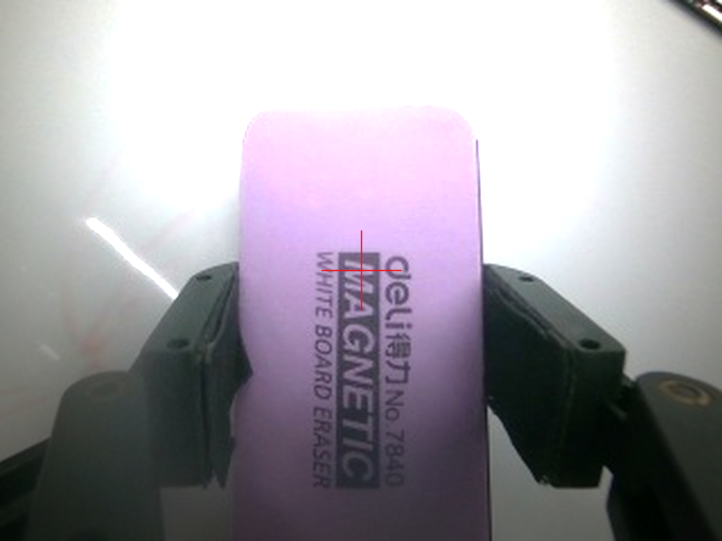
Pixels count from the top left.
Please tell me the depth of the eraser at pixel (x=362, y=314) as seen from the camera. 3.4 in
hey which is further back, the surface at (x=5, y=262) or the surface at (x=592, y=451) the surface at (x=5, y=262)
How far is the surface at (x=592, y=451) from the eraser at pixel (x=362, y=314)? 1.6 in
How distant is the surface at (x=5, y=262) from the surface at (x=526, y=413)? 5.0 in
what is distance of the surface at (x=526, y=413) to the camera 3.1 in
